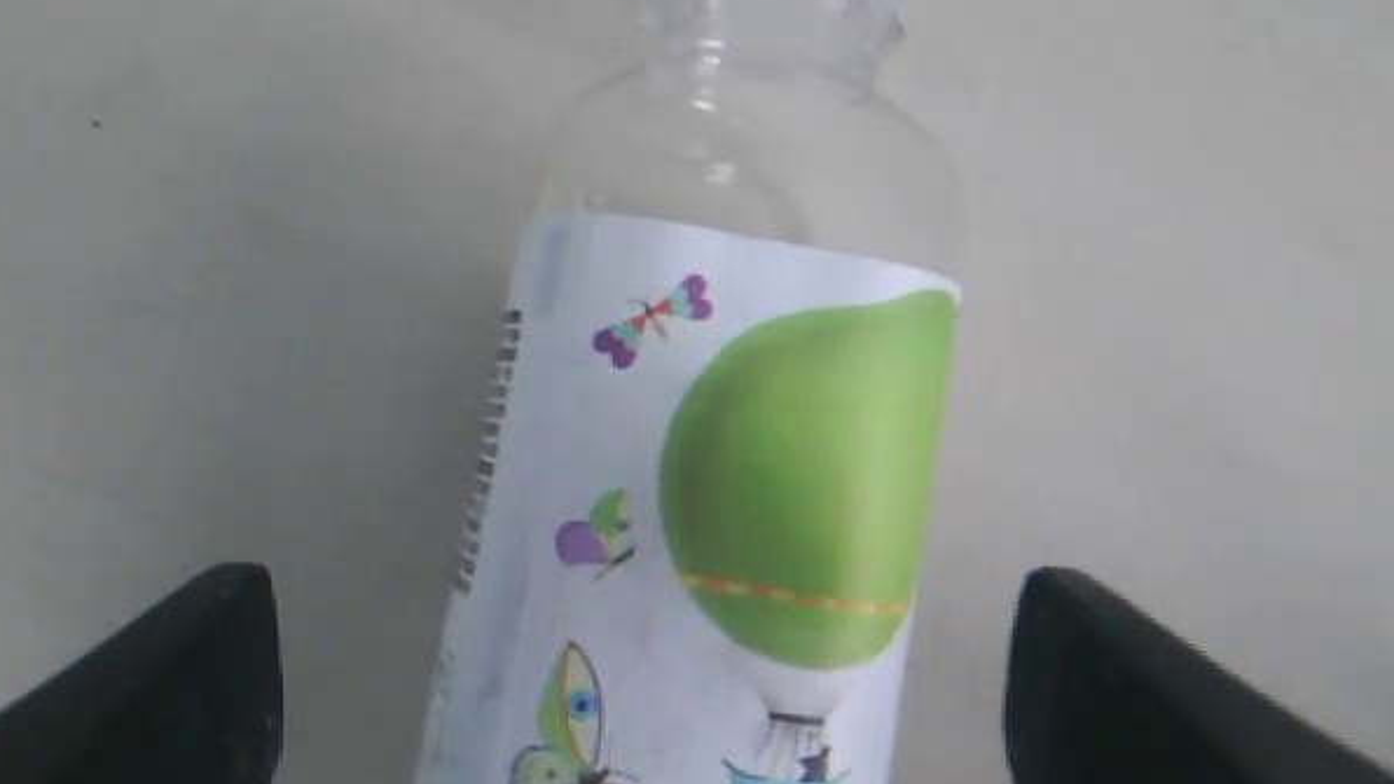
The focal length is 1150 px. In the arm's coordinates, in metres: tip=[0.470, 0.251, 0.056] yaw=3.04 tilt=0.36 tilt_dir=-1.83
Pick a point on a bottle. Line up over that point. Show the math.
Bottle: at (658, 743)
Spot straight below the gripper: (645, 619)
Gap right in the picture ≈ 0.002 m
Gap up in the picture ≈ -0.014 m
Picture right, in the arm's axes = (cos(yaw), sin(yaw)) = (cos(3.04), sin(3.04)) = (-0.995, 0.101)
Picture up, in the arm's axes = (-sin(yaw), cos(yaw)) = (-0.101, -0.995)
Move = gap right × picture right + gap up × picture up = 0.002 × (-0.995, 0.101) + (-0.014) × (-0.101, -0.995) = (-0.001, 0.014) m
Goal = tip + move = (0.470, 0.251) + (-0.001, 0.014) = (0.469, 0.265) m
Distance to move = √((-0.001)² + 0.014²) = 0.014 m
Lined up before moving (within 0.02 m)? 0.014 < 0.02, so yes
